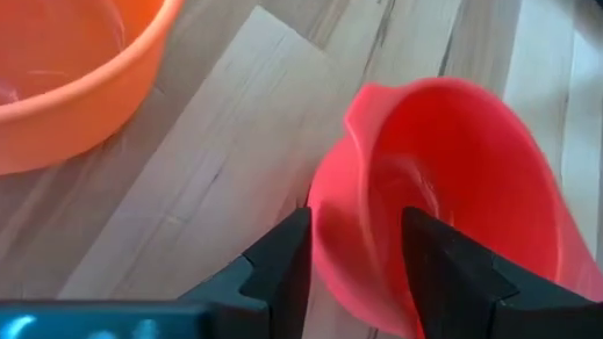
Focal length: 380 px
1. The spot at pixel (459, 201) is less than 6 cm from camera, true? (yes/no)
no
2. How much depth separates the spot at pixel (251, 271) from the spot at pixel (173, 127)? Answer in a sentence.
The difference in camera distance, the spot at pixel (173, 127) minus the spot at pixel (251, 271), is 6 cm.
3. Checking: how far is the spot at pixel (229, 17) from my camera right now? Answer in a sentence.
Seen from the camera, the spot at pixel (229, 17) lies at a depth of 14 cm.
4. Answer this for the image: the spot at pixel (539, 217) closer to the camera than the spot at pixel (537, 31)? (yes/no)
yes
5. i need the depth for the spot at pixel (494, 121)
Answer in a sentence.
Seen from the camera, the spot at pixel (494, 121) lies at a depth of 13 cm.
